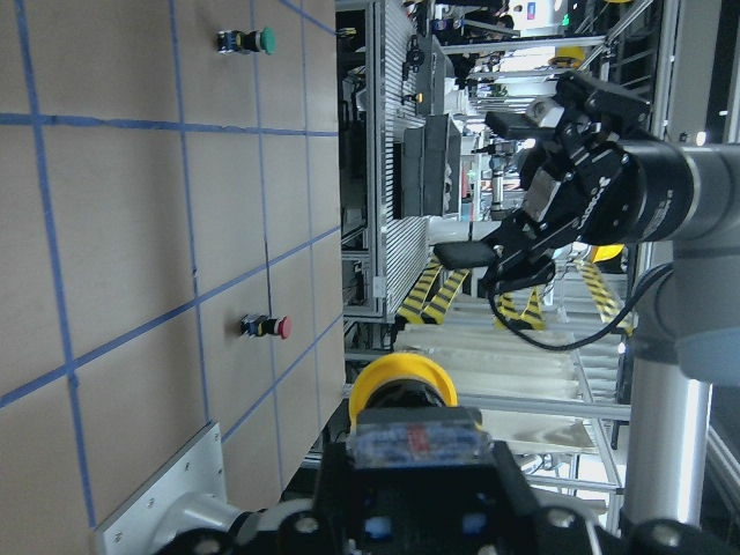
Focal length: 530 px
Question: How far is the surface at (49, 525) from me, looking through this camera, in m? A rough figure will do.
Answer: 0.60 m

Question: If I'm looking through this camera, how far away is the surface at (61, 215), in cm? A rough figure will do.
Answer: 62 cm

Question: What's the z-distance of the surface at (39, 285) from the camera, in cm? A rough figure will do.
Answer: 59 cm

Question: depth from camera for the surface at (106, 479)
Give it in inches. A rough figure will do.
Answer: 27 in

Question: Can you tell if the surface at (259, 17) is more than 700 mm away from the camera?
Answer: yes

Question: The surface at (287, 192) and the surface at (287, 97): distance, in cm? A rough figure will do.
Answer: 20 cm

